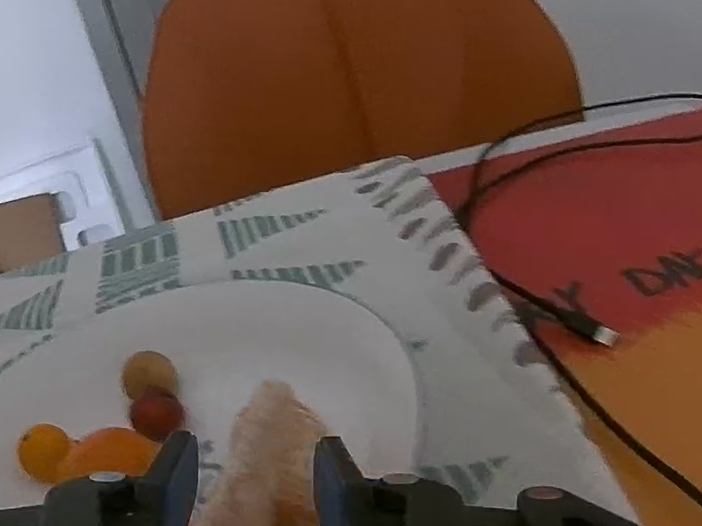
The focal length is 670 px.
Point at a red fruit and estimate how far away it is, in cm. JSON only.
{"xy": [155, 414], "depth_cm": 27.4}
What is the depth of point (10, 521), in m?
0.090
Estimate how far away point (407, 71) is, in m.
0.710
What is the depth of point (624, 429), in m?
0.220
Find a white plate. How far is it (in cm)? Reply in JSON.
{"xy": [235, 333], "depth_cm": 30.8}
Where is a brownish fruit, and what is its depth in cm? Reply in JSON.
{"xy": [146, 370], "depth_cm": 30.1}
